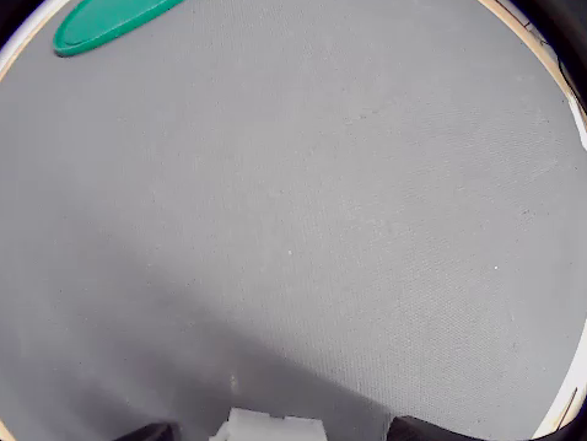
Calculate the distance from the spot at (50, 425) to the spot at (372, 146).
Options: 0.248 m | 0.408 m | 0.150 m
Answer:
0.150 m
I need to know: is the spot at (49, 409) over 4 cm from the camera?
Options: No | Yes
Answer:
Yes
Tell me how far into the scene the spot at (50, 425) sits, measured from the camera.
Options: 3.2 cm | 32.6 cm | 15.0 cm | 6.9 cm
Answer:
6.9 cm
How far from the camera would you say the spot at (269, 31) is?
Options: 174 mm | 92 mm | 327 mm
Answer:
92 mm
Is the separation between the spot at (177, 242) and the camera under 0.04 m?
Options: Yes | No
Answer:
No
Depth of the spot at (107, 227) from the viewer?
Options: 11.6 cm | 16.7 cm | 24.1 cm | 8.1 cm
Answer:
8.1 cm
